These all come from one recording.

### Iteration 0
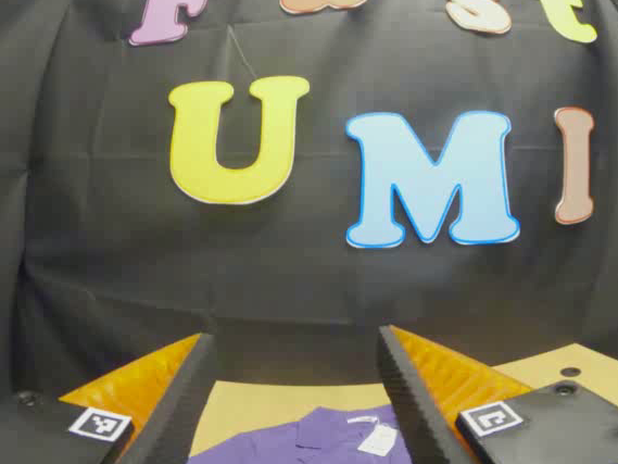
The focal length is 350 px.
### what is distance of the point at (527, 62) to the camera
74.0 cm


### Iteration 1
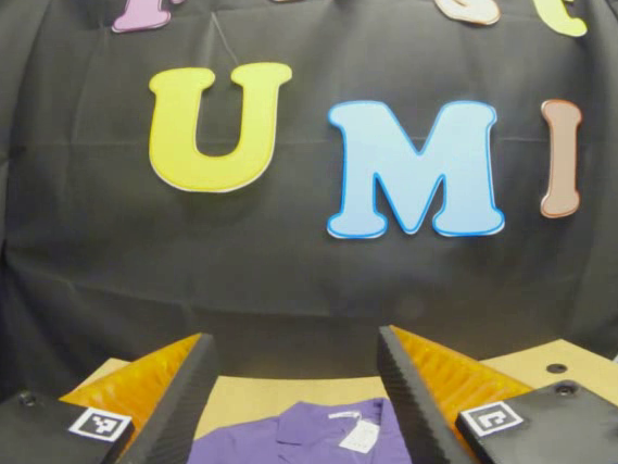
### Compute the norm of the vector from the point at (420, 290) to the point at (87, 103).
104.8 cm

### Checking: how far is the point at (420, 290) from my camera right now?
77.0 cm

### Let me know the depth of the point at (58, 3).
76.5 cm

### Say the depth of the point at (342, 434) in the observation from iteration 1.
54.7 cm


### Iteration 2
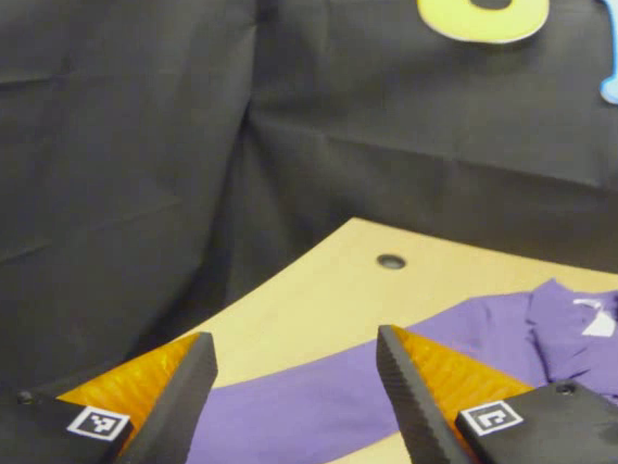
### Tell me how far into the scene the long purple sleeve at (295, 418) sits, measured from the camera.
33.3 cm

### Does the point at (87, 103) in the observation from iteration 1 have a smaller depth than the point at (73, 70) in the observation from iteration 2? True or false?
false


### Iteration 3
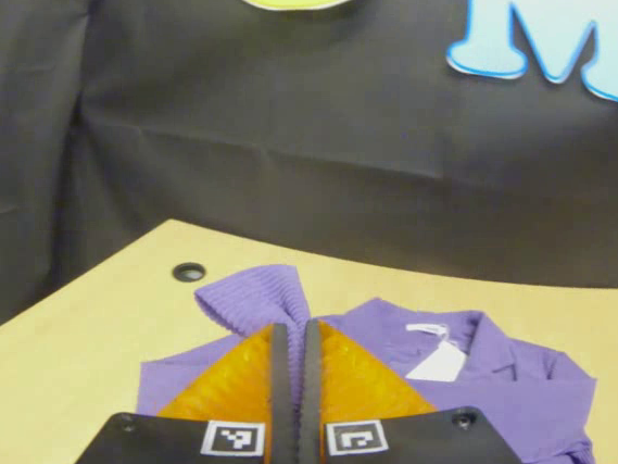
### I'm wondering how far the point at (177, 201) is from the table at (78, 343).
46.8 cm

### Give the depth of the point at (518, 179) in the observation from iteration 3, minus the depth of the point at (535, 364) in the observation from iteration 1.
-21.5 cm

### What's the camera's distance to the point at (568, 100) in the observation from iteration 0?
72.7 cm

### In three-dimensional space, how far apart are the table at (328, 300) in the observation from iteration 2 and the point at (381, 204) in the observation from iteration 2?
41.6 cm

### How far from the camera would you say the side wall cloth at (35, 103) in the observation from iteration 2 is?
54.8 cm

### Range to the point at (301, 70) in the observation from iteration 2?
89.4 cm

